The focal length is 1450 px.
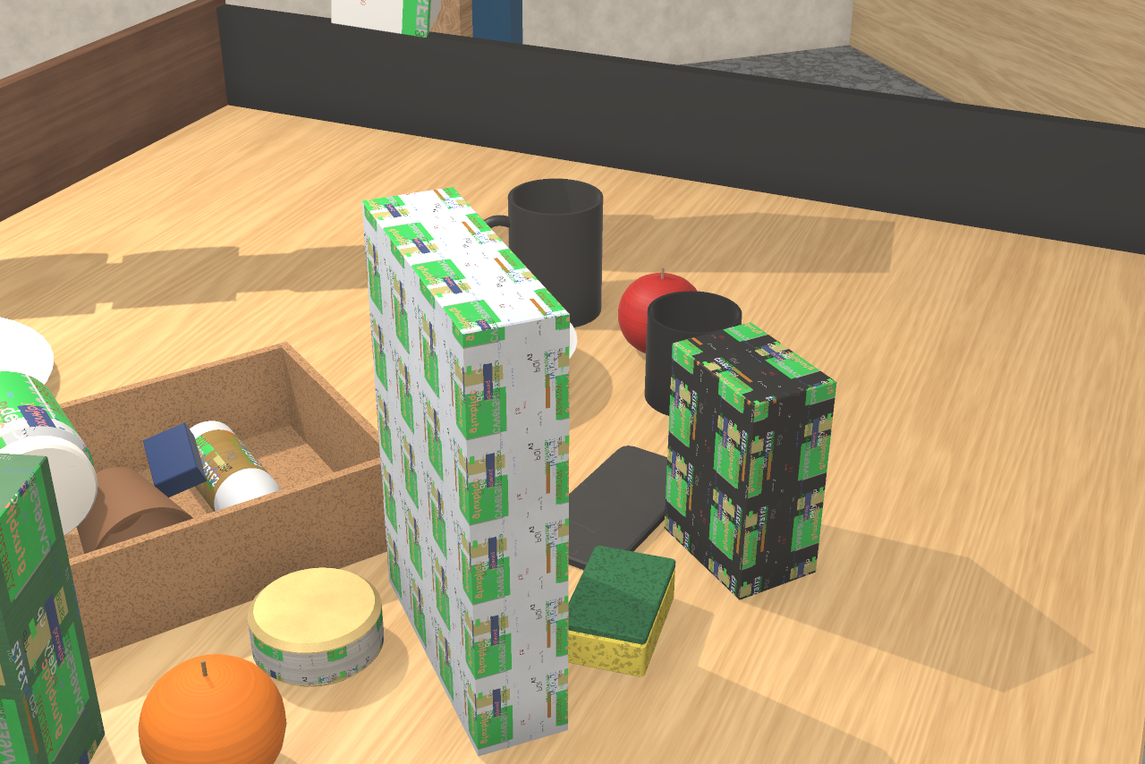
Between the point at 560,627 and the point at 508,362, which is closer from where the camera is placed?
the point at 508,362

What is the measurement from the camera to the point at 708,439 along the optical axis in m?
0.975

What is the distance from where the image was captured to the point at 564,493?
792mm

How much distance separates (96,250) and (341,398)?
0.531 m

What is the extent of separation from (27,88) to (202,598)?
80.3cm

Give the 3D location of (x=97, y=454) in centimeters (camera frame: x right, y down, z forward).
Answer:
(-35.8, 5.4, 109.4)

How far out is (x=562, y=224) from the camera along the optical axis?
50.51 inches

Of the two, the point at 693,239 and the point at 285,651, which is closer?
the point at 285,651

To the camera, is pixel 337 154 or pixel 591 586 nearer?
pixel 591 586

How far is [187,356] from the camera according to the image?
128.6 cm

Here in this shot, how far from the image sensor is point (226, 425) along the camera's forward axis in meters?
1.147

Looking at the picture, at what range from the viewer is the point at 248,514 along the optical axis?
0.956 metres

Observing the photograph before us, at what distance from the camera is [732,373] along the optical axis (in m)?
0.949

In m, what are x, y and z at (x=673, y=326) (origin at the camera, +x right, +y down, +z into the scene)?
(0.086, -0.047, 1.234)

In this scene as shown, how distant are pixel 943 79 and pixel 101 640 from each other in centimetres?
401.3

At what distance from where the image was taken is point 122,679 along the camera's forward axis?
0.919m

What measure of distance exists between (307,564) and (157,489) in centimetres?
11.3
